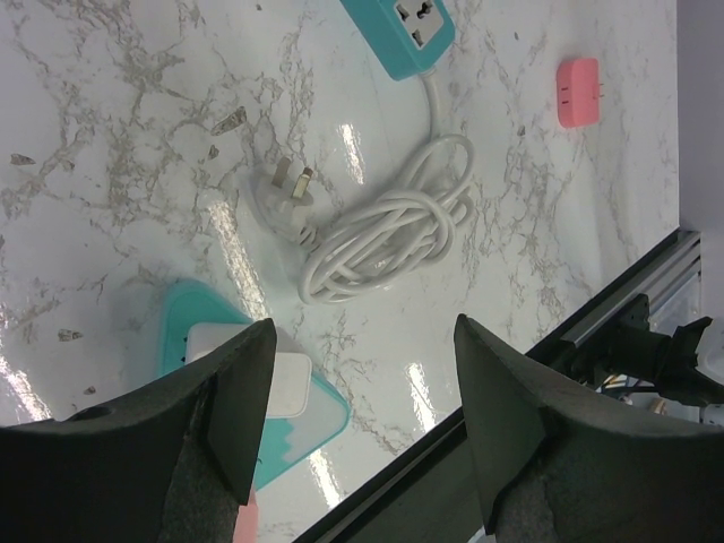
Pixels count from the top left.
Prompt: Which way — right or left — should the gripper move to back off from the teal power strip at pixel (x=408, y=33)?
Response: Left

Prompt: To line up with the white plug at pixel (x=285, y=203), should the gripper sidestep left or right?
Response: Left

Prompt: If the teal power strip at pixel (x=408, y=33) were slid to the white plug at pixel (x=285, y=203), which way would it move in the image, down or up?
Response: Down

